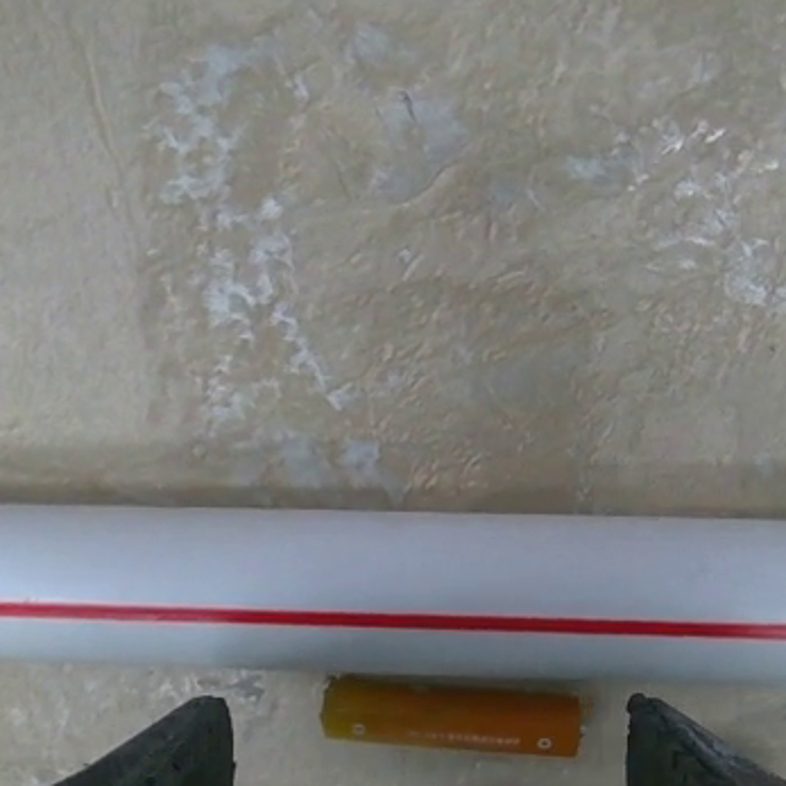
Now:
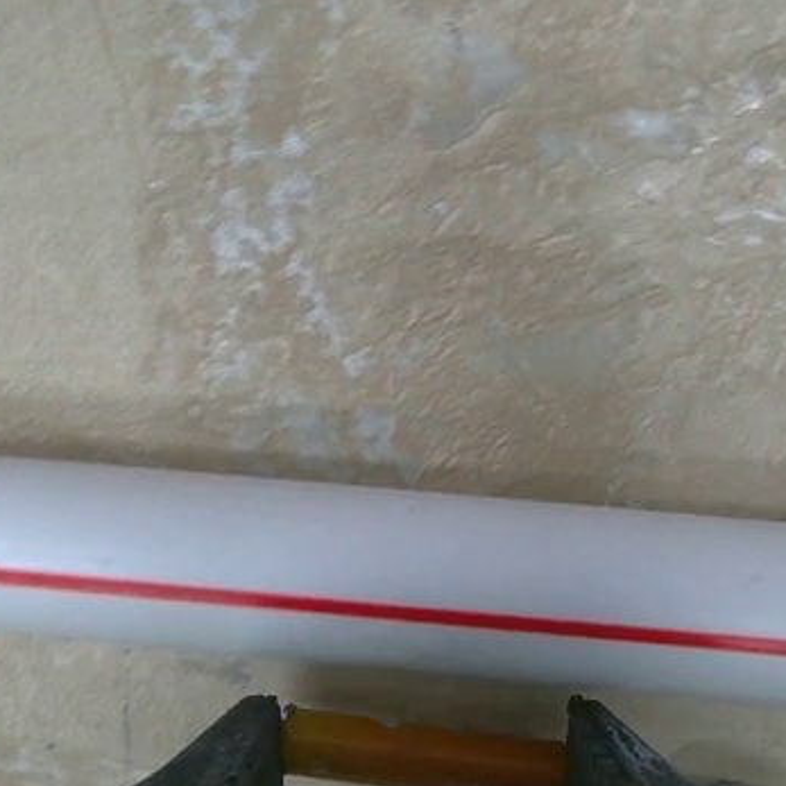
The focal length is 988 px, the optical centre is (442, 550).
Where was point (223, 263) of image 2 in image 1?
[215, 317]
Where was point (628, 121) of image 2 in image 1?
[567, 166]
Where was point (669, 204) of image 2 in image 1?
[609, 238]
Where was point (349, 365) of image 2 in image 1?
[334, 400]
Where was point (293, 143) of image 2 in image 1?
[271, 207]
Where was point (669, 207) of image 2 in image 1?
[609, 240]
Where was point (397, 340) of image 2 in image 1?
[375, 375]
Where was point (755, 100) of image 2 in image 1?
[678, 141]
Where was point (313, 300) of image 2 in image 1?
[297, 344]
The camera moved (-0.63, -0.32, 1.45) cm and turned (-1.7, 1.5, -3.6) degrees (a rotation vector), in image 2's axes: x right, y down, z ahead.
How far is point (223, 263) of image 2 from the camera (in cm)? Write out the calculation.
In image 1: (215, 317)
Lens distortion: small
Without the rotation = (215, 317) rotated by (1.7, -1.5, 3.6) degrees = (202, 269)
Shift in x = 202 - 223 = -21 px
Pixels from centre = 202 - 442 = -240 px
Depth = (focal length * move right - pixels from centre * move ahead) / shift = (988 * (-0.63) - (-240) * 1.45) / (-21) = (-622.44 - (-348)) / (-21) = -274.44 / (-21) = 13.1 cm
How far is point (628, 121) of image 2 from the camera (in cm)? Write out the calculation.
In image 1: (567, 166)
Lens distortion: small
Without the rotation = (567, 166) rotated by (1.7, -1.5, 3.6) degrees = (567, 141)
Shift in x = 567 - 628 = -61 px
Pixels from centre = 567 - 442 = 125 px
Depth = (focal length * move right - pixels from centre * move ahead) / shift = (988 * (-0.63) - 125 * 1.45) / (-61) = (-622.44 - 181.25) / (-61) = -803.69 / (-61) = 13.2 cm
